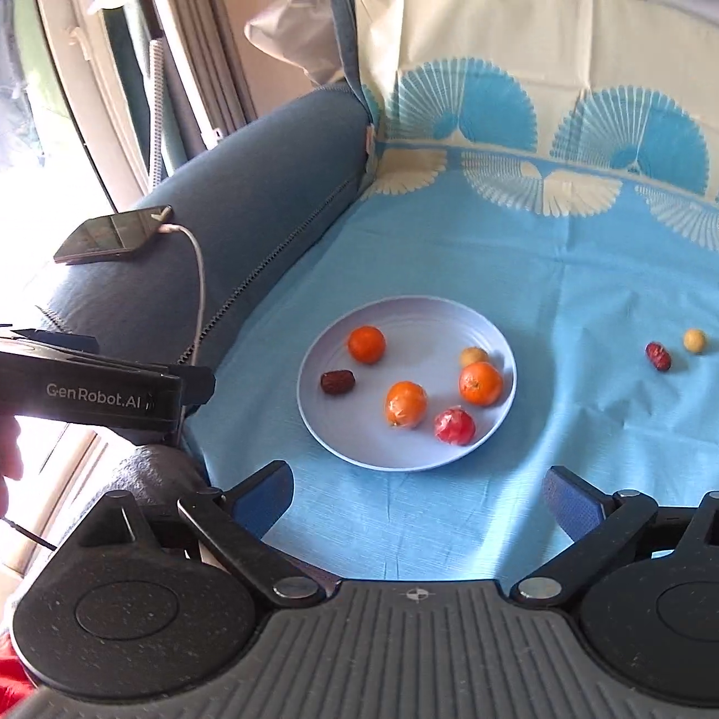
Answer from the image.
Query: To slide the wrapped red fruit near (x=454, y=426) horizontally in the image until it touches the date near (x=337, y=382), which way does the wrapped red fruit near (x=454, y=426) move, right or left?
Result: left
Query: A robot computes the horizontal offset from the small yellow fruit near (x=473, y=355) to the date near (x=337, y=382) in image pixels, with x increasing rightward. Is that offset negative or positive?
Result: negative
